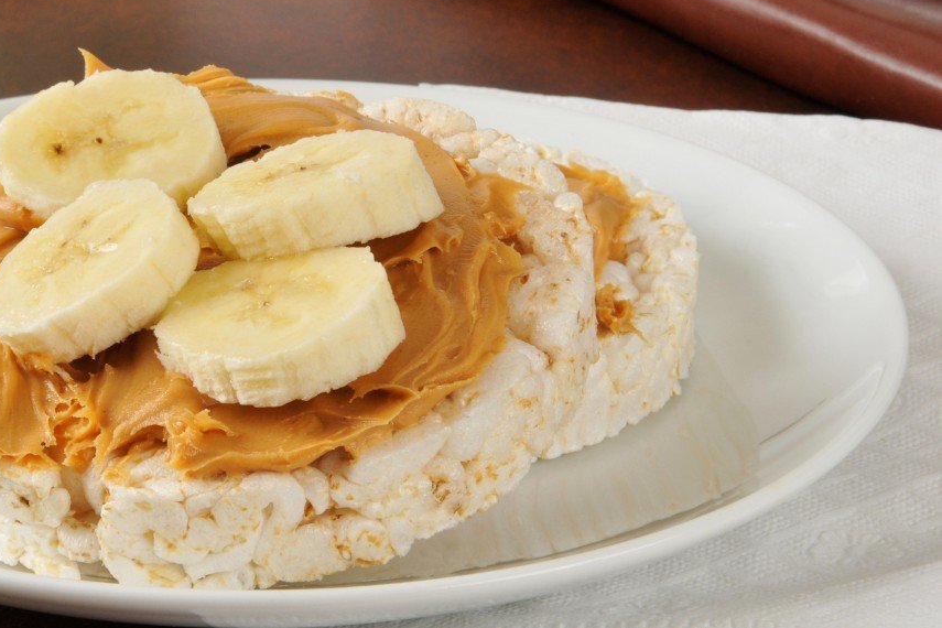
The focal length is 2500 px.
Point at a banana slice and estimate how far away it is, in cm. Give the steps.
Position in the image: (317, 197)
Endpoints: (192, 219), (426, 174)
Apparent size = √((426 - 192)² + (219 - 174)²) = 238 px
Actual size ≈ 3.2 cm
Depth = focal length × actual size / apparent size = 2500 × 3.2 / 238 = 33.6 cm
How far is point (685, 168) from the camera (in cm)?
41.6
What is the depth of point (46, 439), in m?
0.324
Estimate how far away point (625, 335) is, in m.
0.355
